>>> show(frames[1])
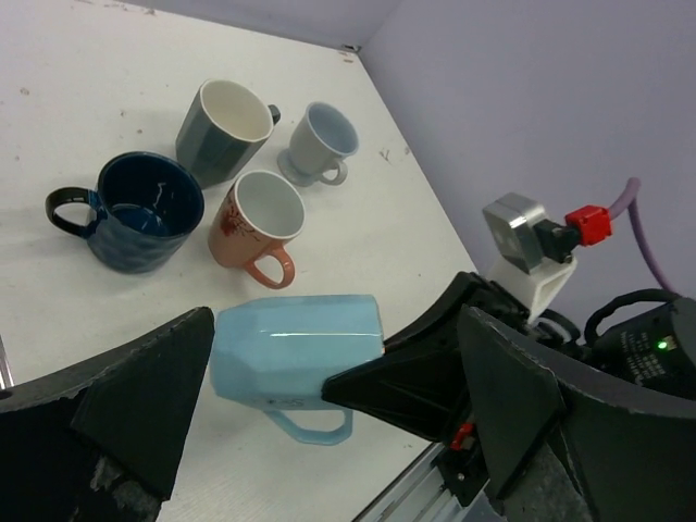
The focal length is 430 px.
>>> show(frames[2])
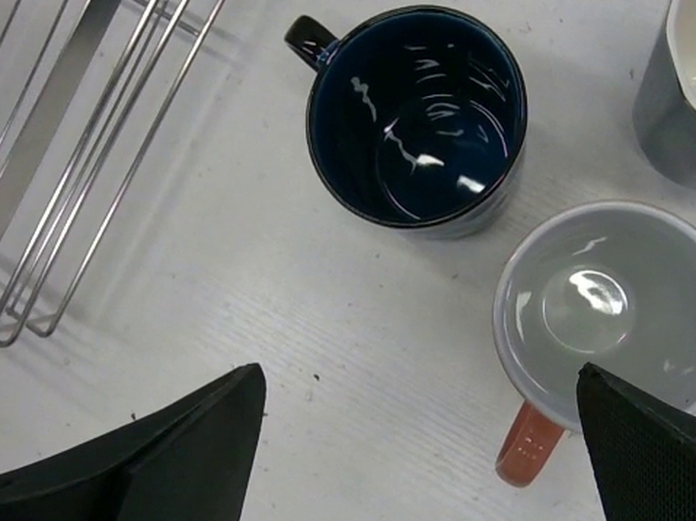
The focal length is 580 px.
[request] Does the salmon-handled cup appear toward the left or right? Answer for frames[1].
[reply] left
